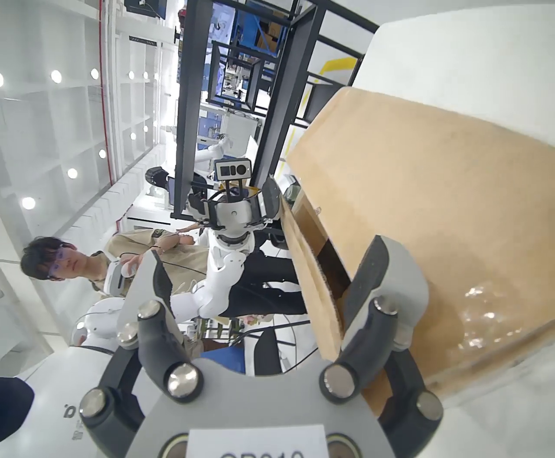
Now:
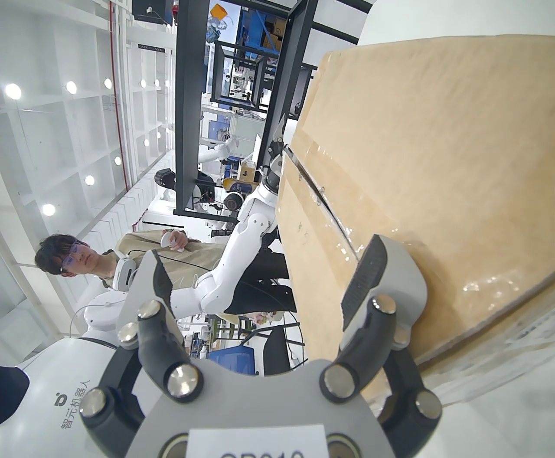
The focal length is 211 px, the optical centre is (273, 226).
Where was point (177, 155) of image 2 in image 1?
[177, 159]
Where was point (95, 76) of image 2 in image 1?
[82, 65]
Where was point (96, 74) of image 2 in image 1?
[82, 64]
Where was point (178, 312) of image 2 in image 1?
[178, 314]
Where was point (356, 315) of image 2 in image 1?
on the gripper
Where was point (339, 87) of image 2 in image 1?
[362, 126]
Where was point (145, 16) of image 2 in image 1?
[137, 8]
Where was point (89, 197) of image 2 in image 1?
[71, 191]
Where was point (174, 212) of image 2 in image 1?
[171, 215]
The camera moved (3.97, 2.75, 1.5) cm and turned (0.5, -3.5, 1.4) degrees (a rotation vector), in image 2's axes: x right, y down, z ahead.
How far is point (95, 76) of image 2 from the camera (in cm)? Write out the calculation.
Match in image 1: (82, 65)
Lens distortion: too large to triangulate
Estimated depth ≈ 381.1 cm
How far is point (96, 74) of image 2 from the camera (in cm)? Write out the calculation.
Match in image 1: (82, 64)
Lens distortion: too large to triangulate
Estimated depth ≈ 380.3 cm
